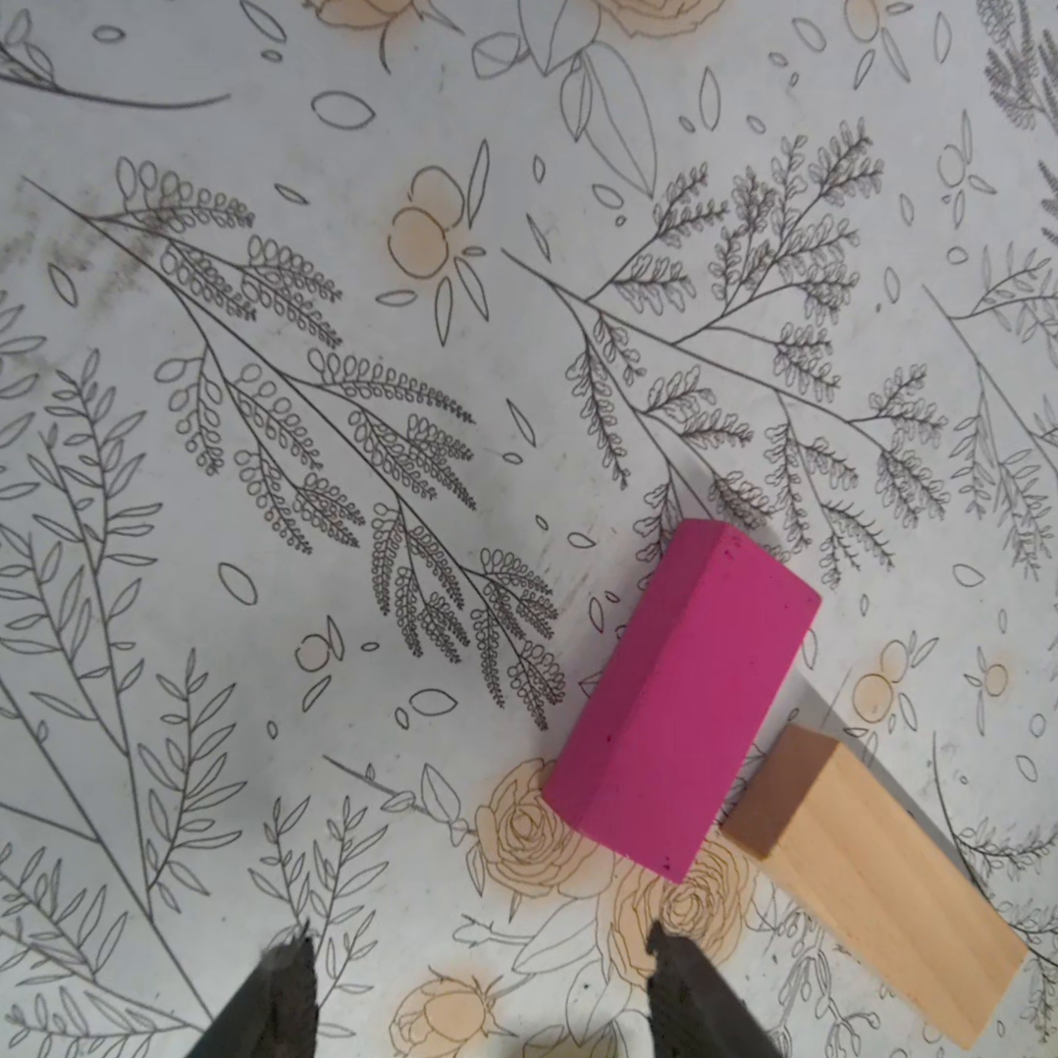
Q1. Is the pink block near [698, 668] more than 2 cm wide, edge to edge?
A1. Yes.

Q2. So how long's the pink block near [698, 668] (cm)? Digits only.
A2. 6.0

